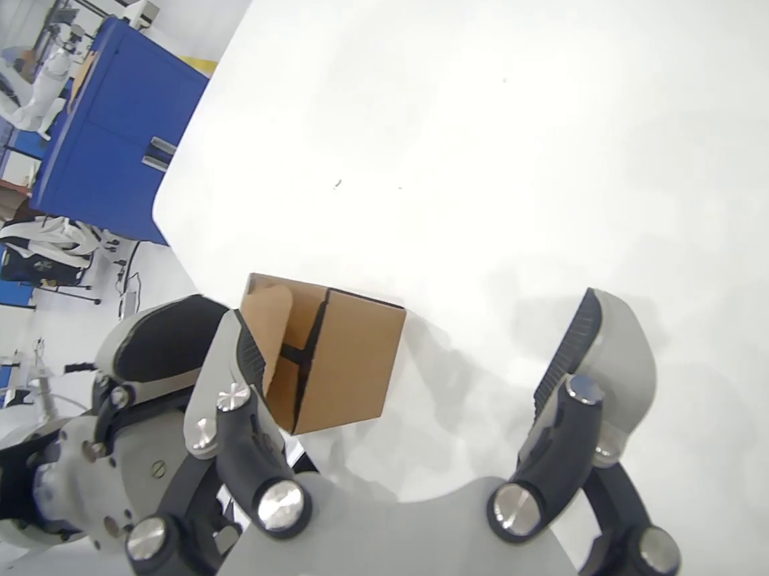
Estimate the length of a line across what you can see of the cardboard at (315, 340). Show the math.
True span ≈ 8.1 cm
Endpoints: (293, 432), (329, 288)
Span in the image = sqrt((329 - 293)^2 + (432 - 288)^2) = 148 px
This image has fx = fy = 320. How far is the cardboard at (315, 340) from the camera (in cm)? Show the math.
Depth = focal length * true span / span in the image = 320 * 8.1 / 148 = 17.5 cm
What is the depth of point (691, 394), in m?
0.148
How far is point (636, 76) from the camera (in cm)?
18.8
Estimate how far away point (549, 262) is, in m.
0.195
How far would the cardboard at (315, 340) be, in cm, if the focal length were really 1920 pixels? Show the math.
Depth = focal length * true span / span in the image = 1920 * 8.1 / 148 = 105.1 cm
